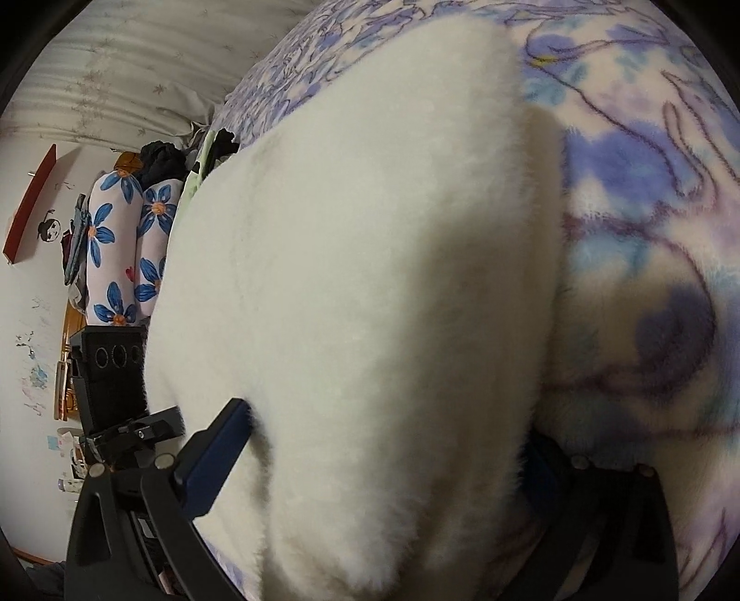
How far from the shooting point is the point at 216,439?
3.07 inches

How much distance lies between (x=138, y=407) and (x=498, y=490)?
0.973 ft

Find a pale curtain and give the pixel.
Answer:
[138,70]

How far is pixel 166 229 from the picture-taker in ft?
2.731

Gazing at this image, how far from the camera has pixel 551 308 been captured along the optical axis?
72 millimetres

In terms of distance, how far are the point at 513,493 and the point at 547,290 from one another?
0.060 m

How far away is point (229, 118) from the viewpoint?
61.2 cm

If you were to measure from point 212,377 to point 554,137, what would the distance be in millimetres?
182

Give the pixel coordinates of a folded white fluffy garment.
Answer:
(370, 208)

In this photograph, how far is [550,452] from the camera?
0.203ft

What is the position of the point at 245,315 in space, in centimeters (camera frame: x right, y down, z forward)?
(-4.9, -0.1, 10.4)

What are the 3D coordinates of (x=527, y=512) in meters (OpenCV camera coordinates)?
(0.047, 0.059, 0.060)

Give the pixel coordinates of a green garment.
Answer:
[192,187]

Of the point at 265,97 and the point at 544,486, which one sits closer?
the point at 544,486

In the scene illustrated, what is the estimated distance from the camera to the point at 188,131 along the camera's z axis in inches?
39.66

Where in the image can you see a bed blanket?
(648, 231)

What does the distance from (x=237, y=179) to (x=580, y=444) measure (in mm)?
193

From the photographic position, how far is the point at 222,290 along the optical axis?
11.6 centimetres

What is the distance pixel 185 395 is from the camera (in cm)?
13.5

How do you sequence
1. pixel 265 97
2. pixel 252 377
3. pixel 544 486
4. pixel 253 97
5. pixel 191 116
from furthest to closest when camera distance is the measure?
pixel 191 116 > pixel 253 97 > pixel 265 97 > pixel 252 377 > pixel 544 486

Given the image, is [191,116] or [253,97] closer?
[253,97]
